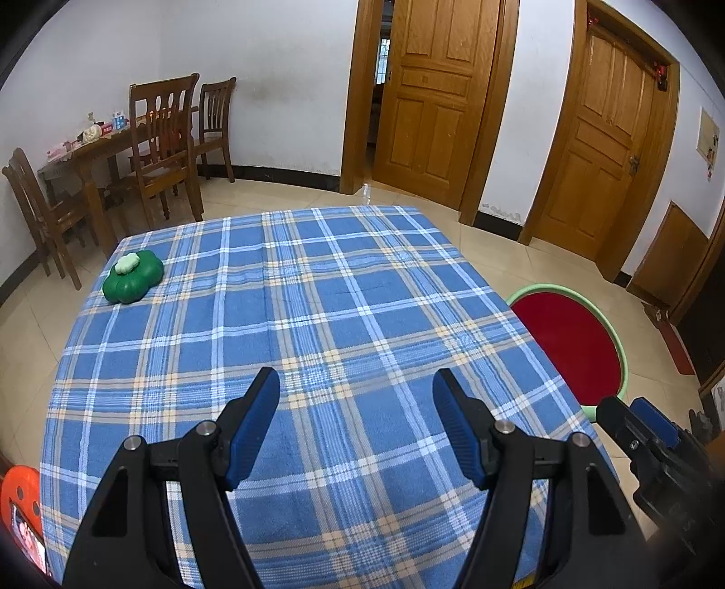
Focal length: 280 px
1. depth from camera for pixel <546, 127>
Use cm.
116.0 cm
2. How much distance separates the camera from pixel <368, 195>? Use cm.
196.4 cm
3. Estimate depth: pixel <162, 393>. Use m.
0.191 m
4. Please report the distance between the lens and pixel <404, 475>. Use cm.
16.9 cm
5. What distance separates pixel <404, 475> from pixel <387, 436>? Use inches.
1.4 in
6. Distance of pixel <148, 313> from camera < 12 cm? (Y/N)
N
